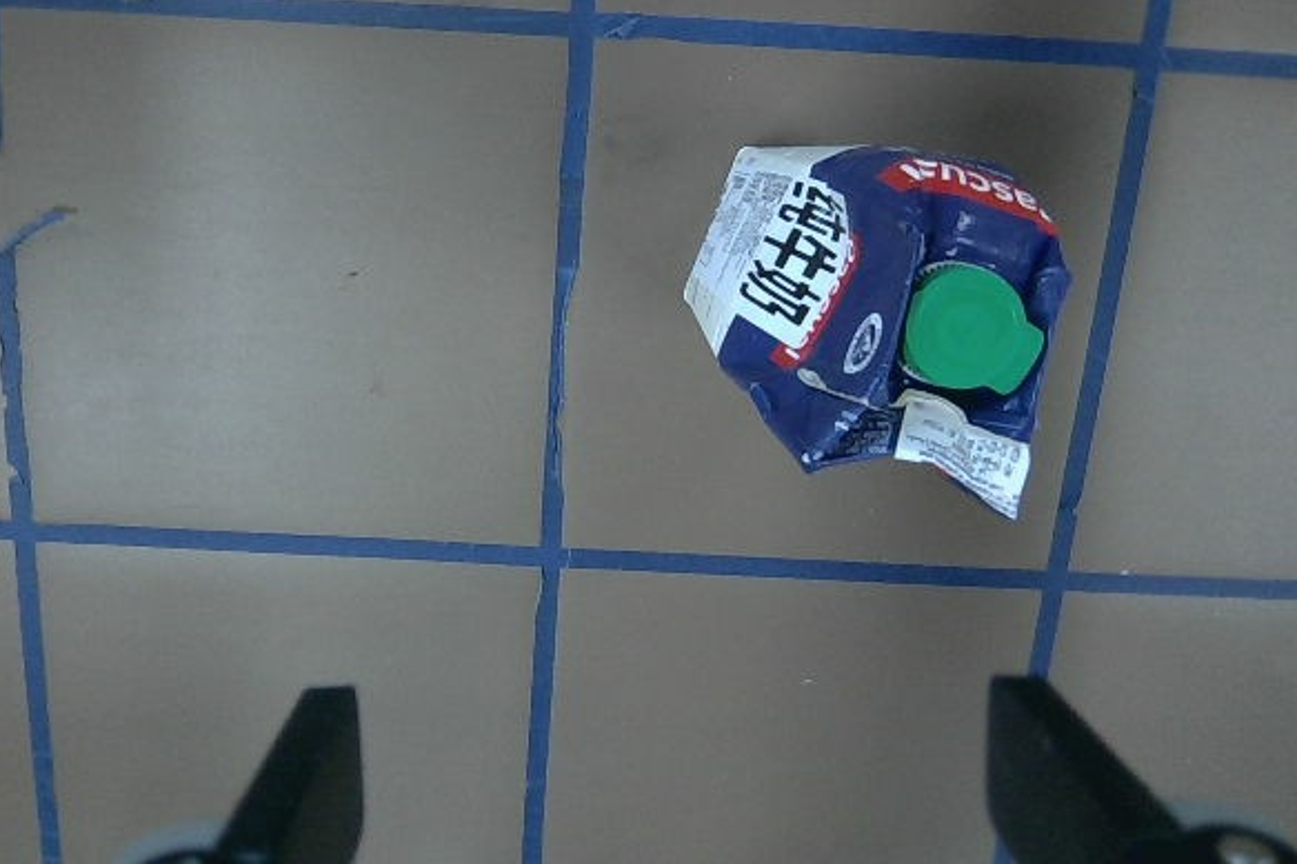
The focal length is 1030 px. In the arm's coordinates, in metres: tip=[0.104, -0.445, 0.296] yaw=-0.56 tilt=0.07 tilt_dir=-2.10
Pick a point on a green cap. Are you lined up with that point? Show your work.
Green cap: pixel (969, 336)
Going straight down, the gripper lands at: (617, 342)
Gap right in the picture ≈ 0.084 m
Gap up in the picture ≈ 0.037 m
Picture right, in the arm's axes = (cos(yaw), sin(yaw)) = (cos(-0.56), sin(-0.56)) = (0.847, -0.531)
Picture up, in the arm's axes = (-sin(yaw), cos(yaw)) = (0.531, 0.847)
Move = gap right × picture right + gap up × picture up = 0.084 × (0.847, -0.531) + 0.037 × (0.531, 0.847) = (0.091, -0.013) m
New position = tip + move = (0.104, -0.445) + (0.091, -0.013) = (0.195, -0.458) m
Distance to move = √(0.091² + (-0.013)²) = 0.092 m
Lined up (within 0.02 m)? 0.092 ≥ 0.02, so no
